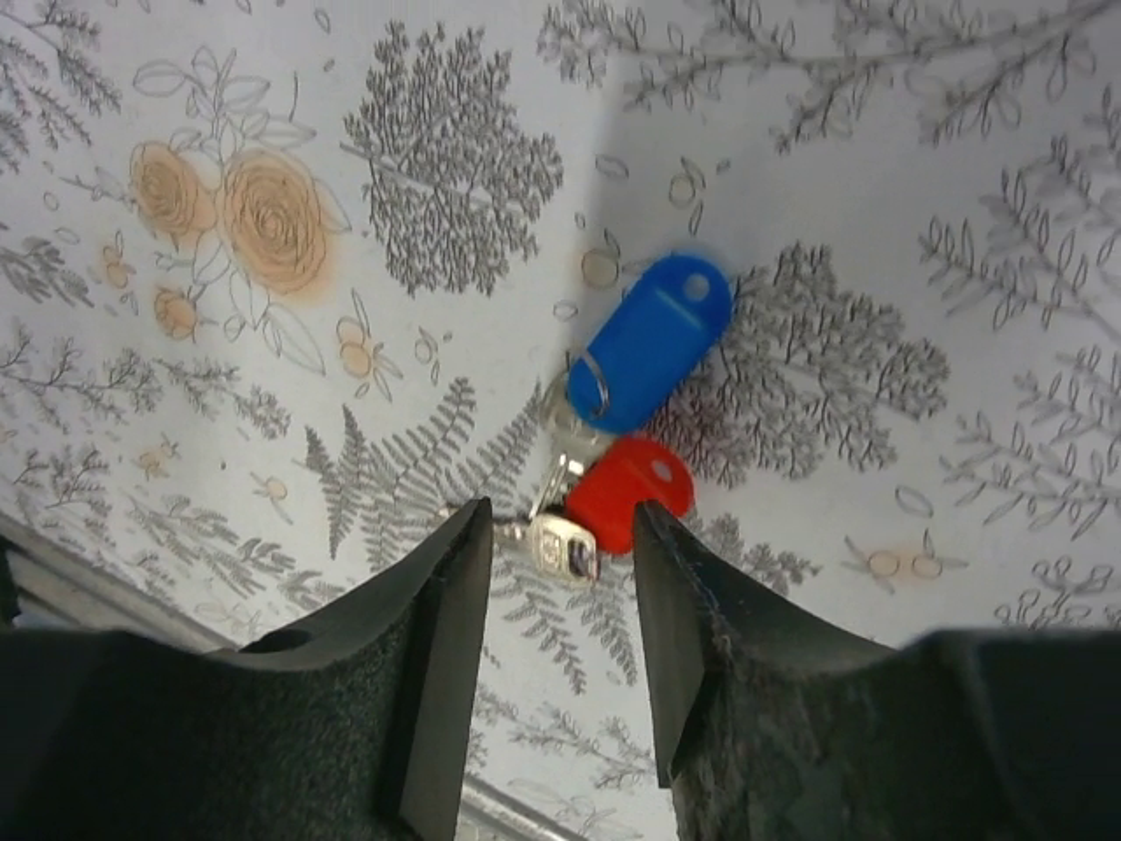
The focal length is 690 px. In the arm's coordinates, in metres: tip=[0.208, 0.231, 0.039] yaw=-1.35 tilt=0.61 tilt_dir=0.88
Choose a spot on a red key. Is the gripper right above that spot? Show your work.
Red key: pixel (636, 472)
Going straight down, the gripper lands at: (604, 467)
Error right in the image ≈ 0.009 m
Error up in the image ≈ 0.001 m
Image right, in the arm's axes = (cos(yaw), sin(yaw)) = (cos(-1.35), sin(-1.35)) = (0.219, -0.976)
Image up, in the arm's axes = (-sin(yaw), cos(yaw)) = (0.976, 0.219)
Move = error right × image right + error up × image up = 0.009 × (0.219, -0.976) + 0.001 × (0.976, 0.219) = (0.003, -0.009) m
New position = tip + move = (0.208, 0.231) + (0.003, -0.009) = (0.211, 0.222) m
Distance to move = √(0.003² + (-0.009)²) = 0.009 m
Lined up (within 0.02 m)? 0.009 < 0.02, so yes
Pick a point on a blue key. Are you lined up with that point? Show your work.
Blue key: pixel (675, 314)
Going straight down, the gripper lands at: (604, 467)
Error right in the image ≈ 0.015 m
Error up in the image ≈ 0.040 m
Image right, in the arm's axes = (cos(yaw), sin(yaw)) = (cos(-1.35), sin(-1.35)) = (0.219, -0.976)
Image up, in the arm's axes = (-sin(yaw), cos(yaw)) = (0.976, 0.219)
Move = error right × image right + error up × image up = 0.015 × (0.219, -0.976) + 0.040 × (0.976, 0.219) = (0.042, -0.006) m
New position = tip + move = (0.208, 0.231) + (0.042, -0.006) = (0.250, 0.225) m
Distance to move = √(0.042² + (-0.006)²) = 0.042 m
Lined up (within 0.02 m)? 0.042 ≥ 0.02, so no
